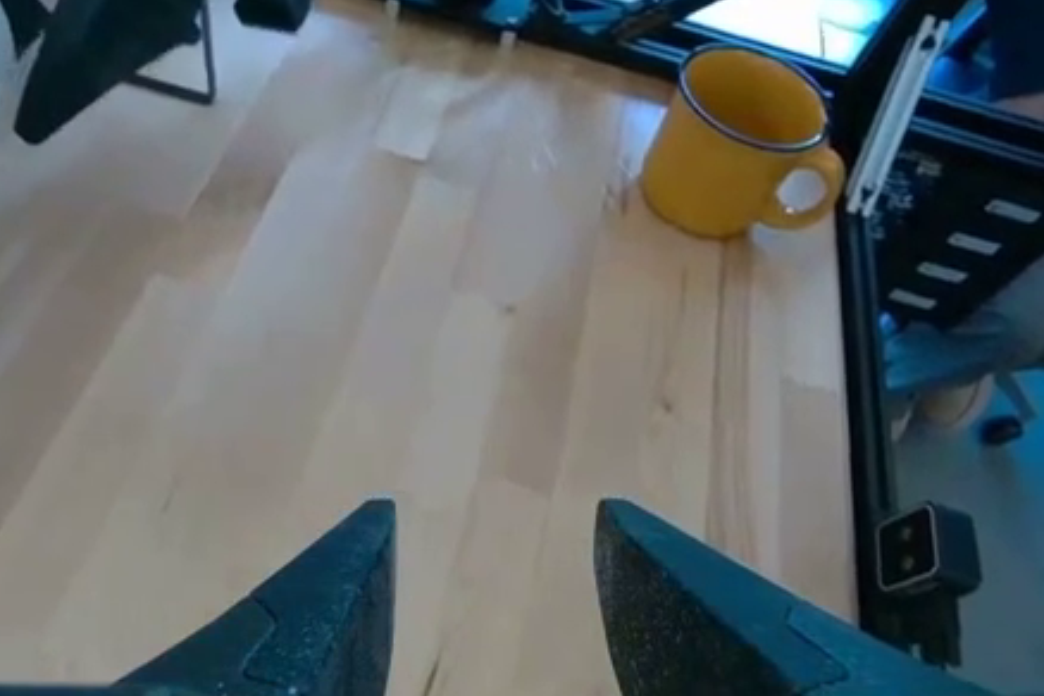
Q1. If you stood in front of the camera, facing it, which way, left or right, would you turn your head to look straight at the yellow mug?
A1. left

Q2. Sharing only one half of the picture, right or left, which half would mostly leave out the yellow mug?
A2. left

